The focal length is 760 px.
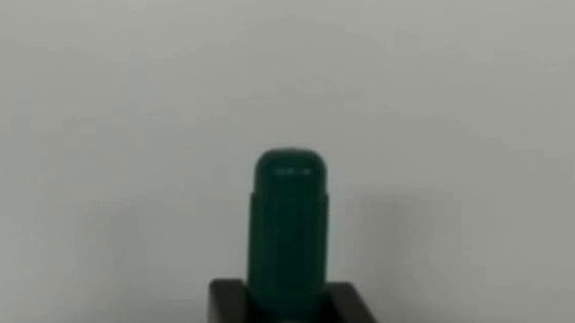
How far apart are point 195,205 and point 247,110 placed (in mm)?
28

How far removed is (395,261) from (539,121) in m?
0.050

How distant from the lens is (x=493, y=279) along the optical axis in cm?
20.8

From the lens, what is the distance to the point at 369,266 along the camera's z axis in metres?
0.204

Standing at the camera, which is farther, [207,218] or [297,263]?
[207,218]

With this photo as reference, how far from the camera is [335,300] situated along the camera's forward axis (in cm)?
16.1

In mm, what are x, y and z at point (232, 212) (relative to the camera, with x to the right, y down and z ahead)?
(-14, 13, 201)

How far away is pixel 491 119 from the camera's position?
0.208 metres

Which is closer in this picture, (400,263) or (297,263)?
(297,263)

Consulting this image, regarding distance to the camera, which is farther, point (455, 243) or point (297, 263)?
point (455, 243)

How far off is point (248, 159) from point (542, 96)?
7.5 cm

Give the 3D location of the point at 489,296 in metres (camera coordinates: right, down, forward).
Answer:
(0.052, 0.036, 0.208)

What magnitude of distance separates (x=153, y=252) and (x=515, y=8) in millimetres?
110

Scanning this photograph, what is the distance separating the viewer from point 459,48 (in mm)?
207

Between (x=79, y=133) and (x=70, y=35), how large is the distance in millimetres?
25

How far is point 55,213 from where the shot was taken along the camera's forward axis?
0.641 ft

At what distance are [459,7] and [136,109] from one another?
0.279 ft

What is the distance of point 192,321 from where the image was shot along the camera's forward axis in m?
0.200

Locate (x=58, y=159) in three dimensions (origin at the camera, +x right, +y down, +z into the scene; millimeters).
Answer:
(-60, -1, 196)

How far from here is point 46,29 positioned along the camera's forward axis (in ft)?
0.642

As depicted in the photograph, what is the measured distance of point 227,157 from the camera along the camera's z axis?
200 millimetres
